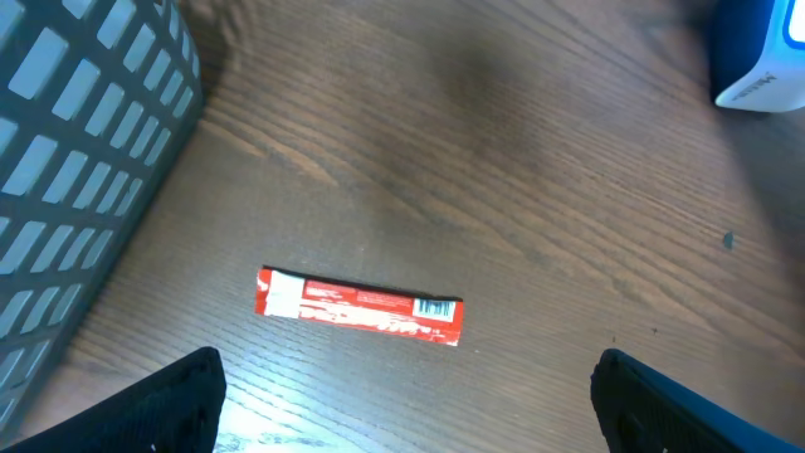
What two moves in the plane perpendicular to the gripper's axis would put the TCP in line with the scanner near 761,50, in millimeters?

right by 282 millimeters, then up by 57 millimeters

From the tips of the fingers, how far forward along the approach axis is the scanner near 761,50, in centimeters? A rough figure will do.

~28 centimeters

